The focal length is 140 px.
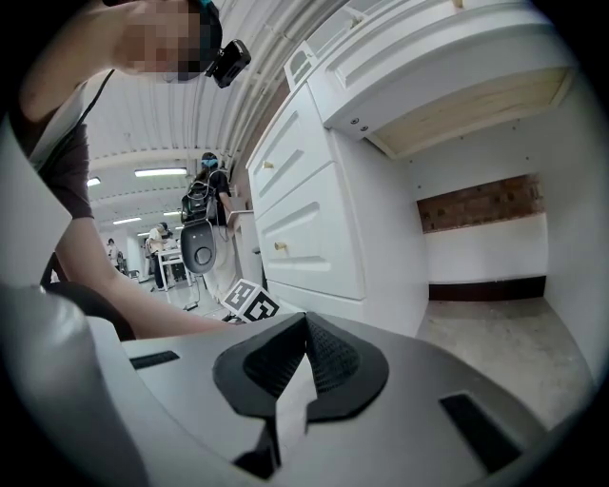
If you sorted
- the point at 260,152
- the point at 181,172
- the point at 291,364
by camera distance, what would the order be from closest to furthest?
the point at 291,364, the point at 260,152, the point at 181,172

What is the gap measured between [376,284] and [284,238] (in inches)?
8.93

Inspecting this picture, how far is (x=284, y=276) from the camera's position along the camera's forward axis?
0.382 meters

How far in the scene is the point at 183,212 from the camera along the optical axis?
1.095 metres

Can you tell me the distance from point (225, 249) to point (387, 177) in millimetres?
1375

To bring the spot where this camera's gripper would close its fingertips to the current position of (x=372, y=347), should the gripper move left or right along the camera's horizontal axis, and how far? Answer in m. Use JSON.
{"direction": "right", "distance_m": 0.042}

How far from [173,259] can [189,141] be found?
2595 mm

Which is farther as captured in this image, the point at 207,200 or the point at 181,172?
the point at 181,172

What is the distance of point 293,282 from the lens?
0.349 m

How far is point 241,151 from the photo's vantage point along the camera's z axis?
8.735 ft

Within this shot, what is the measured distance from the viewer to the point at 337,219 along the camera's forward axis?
215mm

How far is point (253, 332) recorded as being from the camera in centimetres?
8.0

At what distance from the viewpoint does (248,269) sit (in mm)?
1053

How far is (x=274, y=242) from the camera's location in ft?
1.311

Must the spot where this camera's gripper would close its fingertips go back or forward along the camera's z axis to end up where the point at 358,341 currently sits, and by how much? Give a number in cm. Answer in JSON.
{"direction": "back", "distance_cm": 3.9}

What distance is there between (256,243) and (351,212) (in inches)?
38.46

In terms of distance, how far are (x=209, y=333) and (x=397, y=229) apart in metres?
0.374

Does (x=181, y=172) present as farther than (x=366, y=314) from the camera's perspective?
Yes

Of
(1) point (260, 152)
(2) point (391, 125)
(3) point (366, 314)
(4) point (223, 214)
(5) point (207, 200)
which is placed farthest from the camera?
(4) point (223, 214)

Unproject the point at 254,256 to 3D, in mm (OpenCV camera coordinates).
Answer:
(-387, 106, 1053)

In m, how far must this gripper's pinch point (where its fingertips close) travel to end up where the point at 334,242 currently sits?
0.142

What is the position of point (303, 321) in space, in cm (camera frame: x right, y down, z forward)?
(-0.2, 5.9, 9.9)

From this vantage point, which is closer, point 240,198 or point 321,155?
point 321,155

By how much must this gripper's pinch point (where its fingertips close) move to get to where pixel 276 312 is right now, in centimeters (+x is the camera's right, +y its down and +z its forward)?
(-4.7, 7.7, 14.1)

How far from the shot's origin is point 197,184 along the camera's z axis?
3.585ft

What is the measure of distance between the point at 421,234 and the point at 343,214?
0.528 m

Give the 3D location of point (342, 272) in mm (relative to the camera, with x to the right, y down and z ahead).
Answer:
(58, 48, 222)
